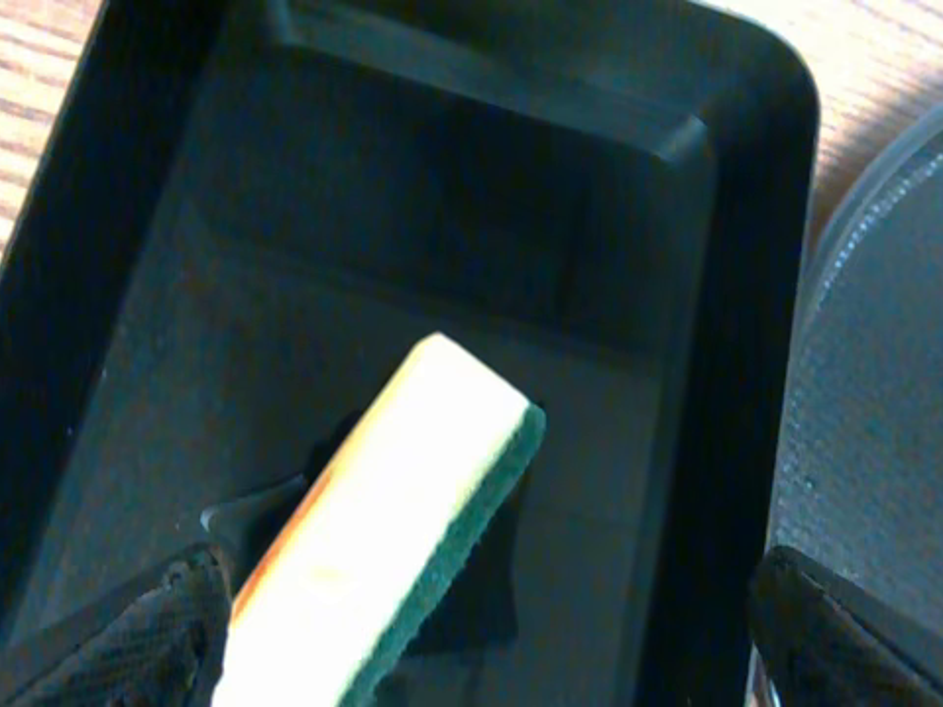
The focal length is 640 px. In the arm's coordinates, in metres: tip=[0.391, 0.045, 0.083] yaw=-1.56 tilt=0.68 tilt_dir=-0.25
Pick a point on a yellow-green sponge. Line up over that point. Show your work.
Yellow-green sponge: pixel (389, 531)
Spot straight below the gripper: (448, 551)
Offset right in the image ≈ -0.012 m
Offset up in the image ≈ 0.004 m
Image right, in the arm's axes = (cos(yaw), sin(yaw)) = (cos(-1.56), sin(-1.56)) = (0.011, -1.000)
Image up, in the arm's axes = (-sin(yaw), cos(yaw)) = (1.000, 0.011)
Move = offset right × image right + offset up × image up = -0.012 × (0.011, -1.000) + 0.004 × (1.000, 0.011) = (0.004, 0.012) m
New position = tip + move = (0.391, 0.045) + (0.004, 0.012) = (0.395, 0.057) m
Distance to move = √(0.004² + 0.012²) = 0.013 m
Lined up to begin with (within 0.02 m)? 0.013 < 0.02, so yes
